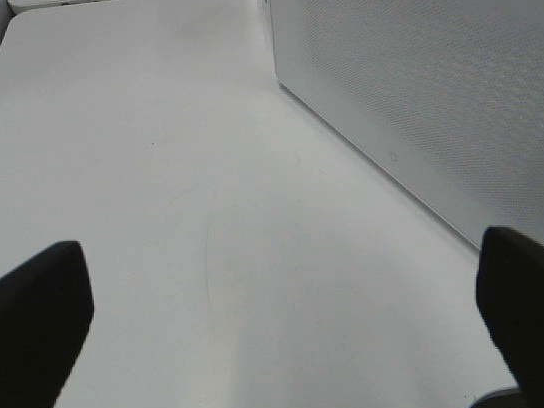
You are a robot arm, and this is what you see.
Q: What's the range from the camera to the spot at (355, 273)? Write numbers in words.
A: Forty centimetres
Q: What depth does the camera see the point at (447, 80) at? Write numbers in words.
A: Thirty-two centimetres
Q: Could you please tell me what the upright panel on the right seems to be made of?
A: It seems to be made of painted metal.
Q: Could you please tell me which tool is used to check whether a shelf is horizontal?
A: A spirit level
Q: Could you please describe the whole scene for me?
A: A pale, smooth surface fills most of the view, with a few faint marks on it. A light grey panel stands along the upper right, and two dark, rounded gripper tips show at the left and right edges. Part of another dark, rounded object is visible at the bottom right corner.
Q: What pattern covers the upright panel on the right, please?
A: Rows of tiny dots or holes
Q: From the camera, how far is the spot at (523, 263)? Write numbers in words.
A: Ten centimetres
